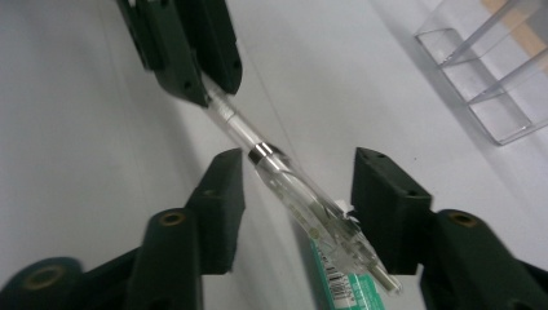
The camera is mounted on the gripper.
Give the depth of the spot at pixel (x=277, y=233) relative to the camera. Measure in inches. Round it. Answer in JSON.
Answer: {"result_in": 6}
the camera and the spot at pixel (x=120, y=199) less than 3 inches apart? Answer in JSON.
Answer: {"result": false}
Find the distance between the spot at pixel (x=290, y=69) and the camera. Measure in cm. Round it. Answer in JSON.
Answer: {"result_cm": 21}
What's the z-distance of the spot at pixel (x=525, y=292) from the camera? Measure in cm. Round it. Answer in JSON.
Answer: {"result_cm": 5}
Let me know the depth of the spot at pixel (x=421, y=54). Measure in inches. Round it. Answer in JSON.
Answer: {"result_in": 10}
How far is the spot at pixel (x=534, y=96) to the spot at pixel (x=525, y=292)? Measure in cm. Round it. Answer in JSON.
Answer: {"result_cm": 28}
